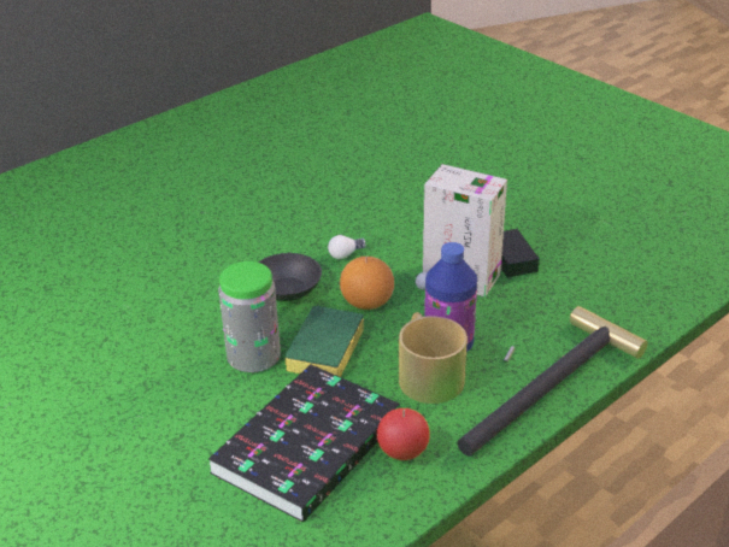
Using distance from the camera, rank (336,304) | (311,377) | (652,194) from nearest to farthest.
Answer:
(311,377)
(336,304)
(652,194)

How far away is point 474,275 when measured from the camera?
138.2 centimetres

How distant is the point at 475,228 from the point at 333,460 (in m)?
0.417

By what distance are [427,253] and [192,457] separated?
1.543ft

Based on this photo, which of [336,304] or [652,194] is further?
[652,194]

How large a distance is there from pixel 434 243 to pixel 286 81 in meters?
0.741

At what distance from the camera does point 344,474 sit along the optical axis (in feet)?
4.081

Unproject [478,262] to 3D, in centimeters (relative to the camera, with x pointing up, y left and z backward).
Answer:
(1.6, -16.5, -150.2)

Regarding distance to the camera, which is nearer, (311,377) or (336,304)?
(311,377)

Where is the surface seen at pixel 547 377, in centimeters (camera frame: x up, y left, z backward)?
(-13.5, -23.7, -135.0)

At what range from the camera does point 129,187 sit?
179.9 cm

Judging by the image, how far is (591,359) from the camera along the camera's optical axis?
4.643 ft

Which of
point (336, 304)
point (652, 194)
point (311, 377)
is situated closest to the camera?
point (311, 377)

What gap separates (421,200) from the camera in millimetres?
1750

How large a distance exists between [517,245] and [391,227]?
0.215 m

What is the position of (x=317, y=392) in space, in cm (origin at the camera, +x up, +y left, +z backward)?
(-15.1, 6.0, -133.6)

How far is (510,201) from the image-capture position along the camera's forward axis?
5.719ft

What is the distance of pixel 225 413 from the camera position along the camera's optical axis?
134.3 cm

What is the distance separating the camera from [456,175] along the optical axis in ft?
4.887

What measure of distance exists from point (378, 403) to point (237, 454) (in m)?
0.190

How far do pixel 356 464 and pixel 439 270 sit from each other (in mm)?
279

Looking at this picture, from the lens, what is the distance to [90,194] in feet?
5.846
